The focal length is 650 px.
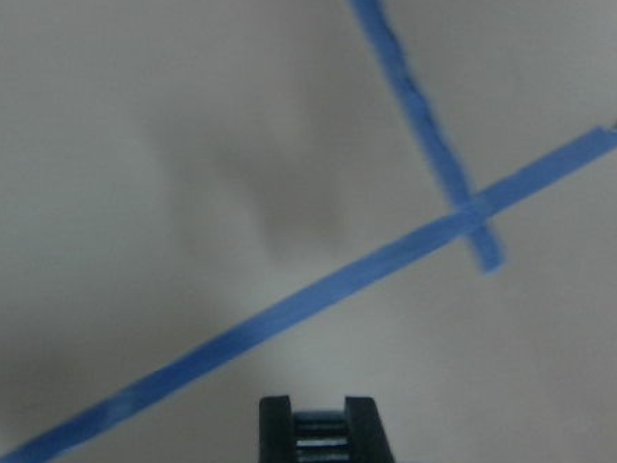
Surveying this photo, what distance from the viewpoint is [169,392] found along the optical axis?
263 millimetres

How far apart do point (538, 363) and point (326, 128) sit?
0.445 ft

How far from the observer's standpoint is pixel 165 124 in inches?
9.31

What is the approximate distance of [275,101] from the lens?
24.0cm

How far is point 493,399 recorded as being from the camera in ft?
0.930

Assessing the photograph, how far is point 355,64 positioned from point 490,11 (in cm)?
5.4

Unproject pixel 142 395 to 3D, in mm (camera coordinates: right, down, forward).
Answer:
(-67, 66, 261)

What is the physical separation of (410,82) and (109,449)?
0.625 feet

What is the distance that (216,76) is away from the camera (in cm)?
23.5

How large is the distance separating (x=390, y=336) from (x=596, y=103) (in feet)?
0.402

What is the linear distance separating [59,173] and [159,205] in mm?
39

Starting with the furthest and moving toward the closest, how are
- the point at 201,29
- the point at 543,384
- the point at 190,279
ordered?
the point at 543,384 → the point at 190,279 → the point at 201,29

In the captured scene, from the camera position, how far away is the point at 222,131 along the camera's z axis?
0.240 m

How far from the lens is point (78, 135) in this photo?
23.3 cm

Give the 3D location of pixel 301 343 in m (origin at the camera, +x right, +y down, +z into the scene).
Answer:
(-0.003, 0.045, 0.265)

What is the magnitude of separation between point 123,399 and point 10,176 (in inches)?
3.91

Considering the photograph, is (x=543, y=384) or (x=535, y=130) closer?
(x=535, y=130)

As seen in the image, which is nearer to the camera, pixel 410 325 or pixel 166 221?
pixel 166 221

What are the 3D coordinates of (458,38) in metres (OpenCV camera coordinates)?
(0.056, -0.073, 0.245)

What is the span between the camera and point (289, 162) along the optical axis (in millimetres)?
246

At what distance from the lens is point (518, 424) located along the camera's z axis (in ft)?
0.946

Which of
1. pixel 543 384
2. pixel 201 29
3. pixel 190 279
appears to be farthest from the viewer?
pixel 543 384
